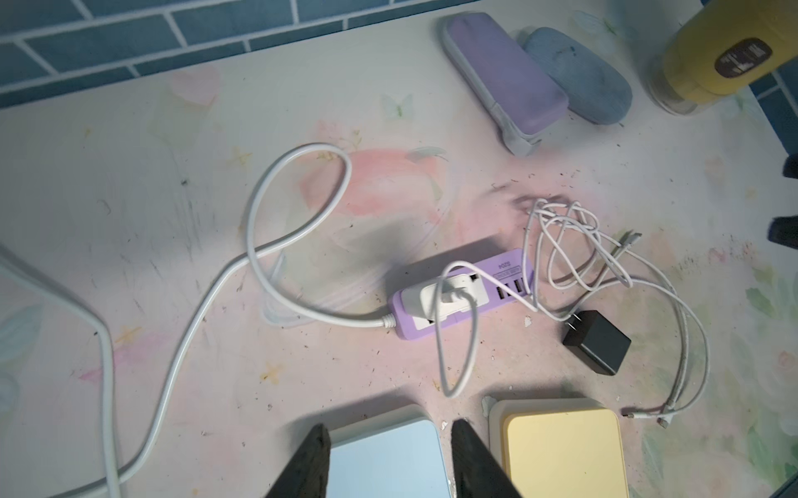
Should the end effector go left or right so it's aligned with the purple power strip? Right
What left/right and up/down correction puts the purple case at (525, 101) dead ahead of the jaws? Right by 154 mm, up by 102 mm
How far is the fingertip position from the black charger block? About 307 mm
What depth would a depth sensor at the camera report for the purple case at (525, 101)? About 318 mm
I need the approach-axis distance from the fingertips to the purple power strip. About 203 mm
